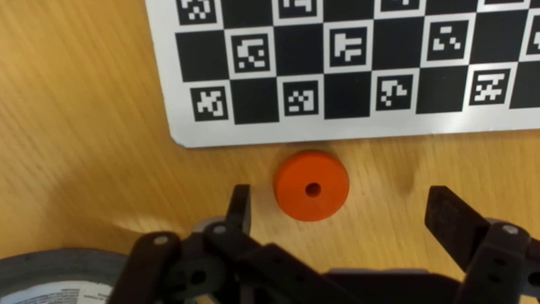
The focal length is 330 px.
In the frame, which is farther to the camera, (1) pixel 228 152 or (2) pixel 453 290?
(1) pixel 228 152

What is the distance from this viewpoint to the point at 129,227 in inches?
6.92

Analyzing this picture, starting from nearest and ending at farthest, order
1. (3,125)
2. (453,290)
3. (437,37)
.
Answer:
(453,290) < (437,37) < (3,125)

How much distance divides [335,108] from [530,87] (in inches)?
3.26

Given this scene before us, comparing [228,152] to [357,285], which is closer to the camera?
[357,285]

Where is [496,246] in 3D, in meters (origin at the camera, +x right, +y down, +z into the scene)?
(0.068, 0.028, 0.097)

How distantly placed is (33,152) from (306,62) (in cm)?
13.5

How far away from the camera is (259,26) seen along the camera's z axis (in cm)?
13.3

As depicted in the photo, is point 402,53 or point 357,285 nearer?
point 357,285

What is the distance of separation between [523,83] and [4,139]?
0.233 m

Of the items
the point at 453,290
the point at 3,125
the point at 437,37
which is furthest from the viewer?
the point at 3,125

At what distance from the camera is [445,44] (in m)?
0.133

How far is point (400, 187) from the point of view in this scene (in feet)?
0.565

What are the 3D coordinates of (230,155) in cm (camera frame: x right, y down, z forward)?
(-1.9, 0.2, 16.3)

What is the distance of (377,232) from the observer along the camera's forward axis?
182mm

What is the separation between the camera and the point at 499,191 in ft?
0.575

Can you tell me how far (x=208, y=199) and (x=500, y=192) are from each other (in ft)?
0.514

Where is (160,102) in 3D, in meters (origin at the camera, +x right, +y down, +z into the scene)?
(-0.050, -0.023, 0.153)

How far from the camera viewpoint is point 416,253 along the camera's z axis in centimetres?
18.8

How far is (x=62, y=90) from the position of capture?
150mm

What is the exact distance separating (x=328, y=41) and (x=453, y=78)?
55 millimetres

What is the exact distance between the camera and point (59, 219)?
6.79 inches

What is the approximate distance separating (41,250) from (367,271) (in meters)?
0.173
